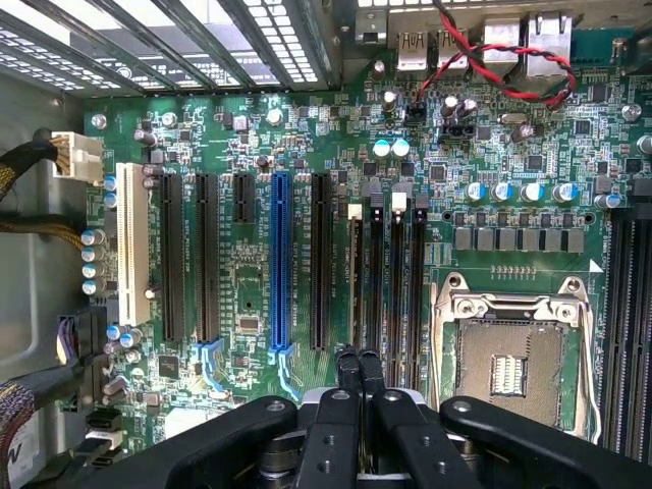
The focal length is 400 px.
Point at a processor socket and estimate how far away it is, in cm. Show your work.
Pixel: (509, 361)
Edges: (457, 366), (559, 374)
Size in the image = √((559 − 457)² + (374 − 366)²) = 102 px
Real size ≈ 5.0 cm
Depth = focal length × real size ÷ size in the image = 400 × 5.0 ÷ 102 = 19.6 cm
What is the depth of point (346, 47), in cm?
19.0
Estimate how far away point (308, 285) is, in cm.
21.2
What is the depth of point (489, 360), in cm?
20.1
